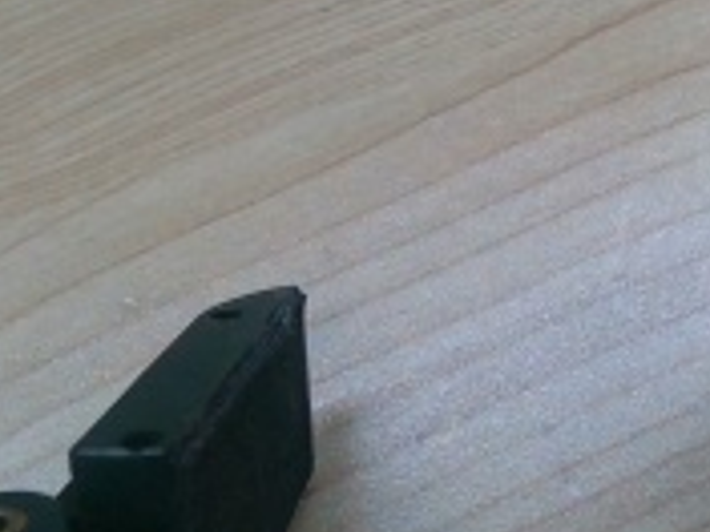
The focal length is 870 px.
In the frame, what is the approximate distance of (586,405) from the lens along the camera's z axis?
0.348 feet

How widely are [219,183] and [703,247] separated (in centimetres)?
7.0

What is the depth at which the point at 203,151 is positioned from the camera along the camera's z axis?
0.136m

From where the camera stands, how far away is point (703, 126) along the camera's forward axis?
127mm

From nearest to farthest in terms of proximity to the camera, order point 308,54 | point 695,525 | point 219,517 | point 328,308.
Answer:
point 219,517 → point 695,525 → point 328,308 → point 308,54

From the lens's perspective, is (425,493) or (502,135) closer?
(425,493)

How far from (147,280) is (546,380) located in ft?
0.184

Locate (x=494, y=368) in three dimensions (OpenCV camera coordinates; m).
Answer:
(0.018, 0.013, 0.111)

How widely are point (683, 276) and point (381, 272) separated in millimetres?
42

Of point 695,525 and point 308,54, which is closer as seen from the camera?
point 695,525

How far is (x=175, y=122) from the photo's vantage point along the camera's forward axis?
140 millimetres

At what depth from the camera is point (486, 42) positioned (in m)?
0.141

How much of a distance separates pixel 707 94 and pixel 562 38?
0.083 ft

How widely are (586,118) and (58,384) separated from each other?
83mm

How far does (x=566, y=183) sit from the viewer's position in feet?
0.408

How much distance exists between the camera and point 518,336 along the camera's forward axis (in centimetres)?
11.3

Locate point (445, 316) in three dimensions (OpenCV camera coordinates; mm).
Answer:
(12, 7, 116)

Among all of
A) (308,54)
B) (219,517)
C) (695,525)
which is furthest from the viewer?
(308,54)

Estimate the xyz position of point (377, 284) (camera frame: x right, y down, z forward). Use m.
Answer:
(0.003, 0.003, 0.120)

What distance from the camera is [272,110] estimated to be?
0.139 m

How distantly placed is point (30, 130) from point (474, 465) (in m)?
0.086

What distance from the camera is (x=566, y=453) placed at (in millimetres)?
103
